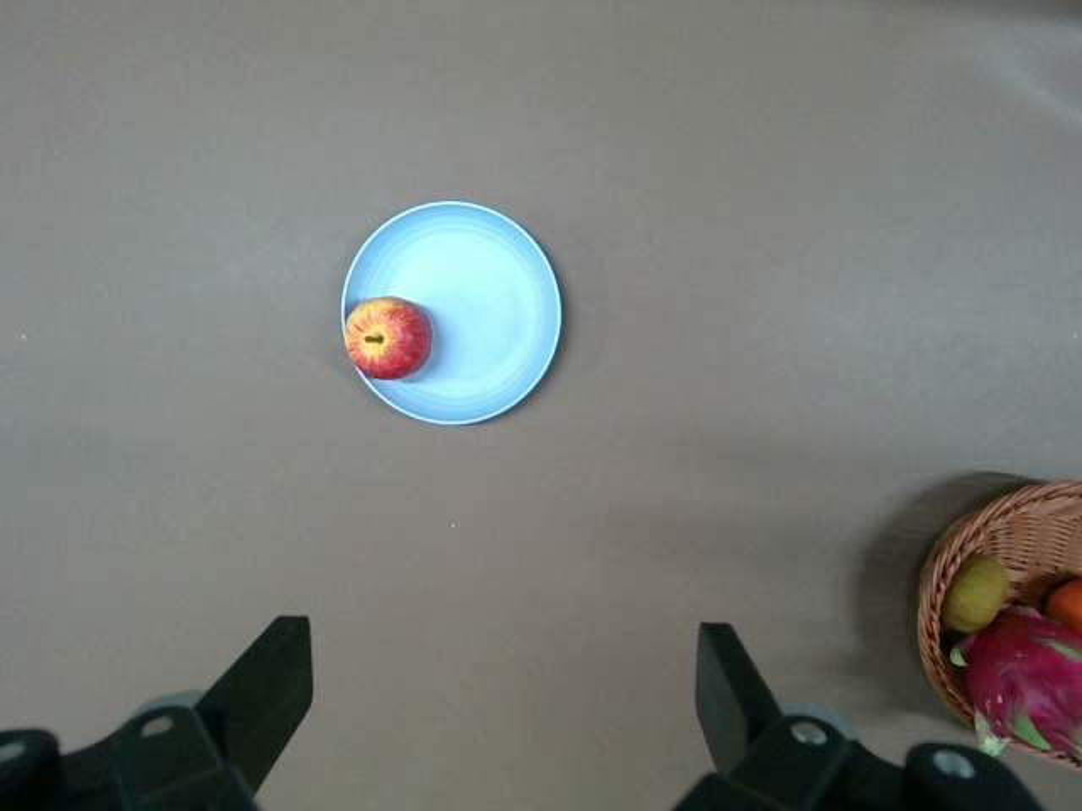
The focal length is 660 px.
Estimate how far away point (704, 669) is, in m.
0.145
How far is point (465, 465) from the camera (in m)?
0.624
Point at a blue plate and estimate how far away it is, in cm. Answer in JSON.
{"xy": [482, 296], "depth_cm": 60.1}
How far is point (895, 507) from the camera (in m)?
0.614
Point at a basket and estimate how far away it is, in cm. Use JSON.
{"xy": [1015, 526], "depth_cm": 58.3}
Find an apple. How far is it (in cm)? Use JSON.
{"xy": [386, 335], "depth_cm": 55.8}
